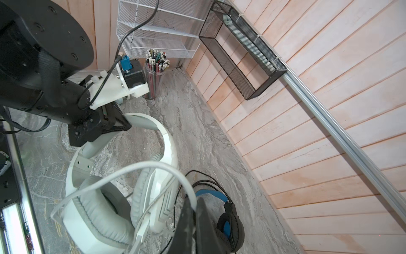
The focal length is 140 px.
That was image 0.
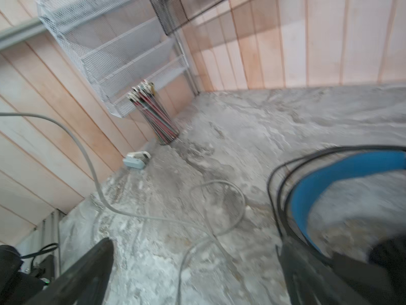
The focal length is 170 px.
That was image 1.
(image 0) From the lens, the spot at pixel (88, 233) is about 16.4 centimetres away.
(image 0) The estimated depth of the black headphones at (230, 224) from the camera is 44.4 centimetres.
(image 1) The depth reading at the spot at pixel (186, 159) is 47.2 centimetres.
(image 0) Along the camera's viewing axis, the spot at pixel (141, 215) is 19.4 centimetres out.
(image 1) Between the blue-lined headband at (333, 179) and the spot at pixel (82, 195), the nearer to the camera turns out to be the blue-lined headband at (333, 179).
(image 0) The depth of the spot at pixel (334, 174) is 51.3 centimetres.
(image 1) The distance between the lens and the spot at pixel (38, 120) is 51.1 centimetres.
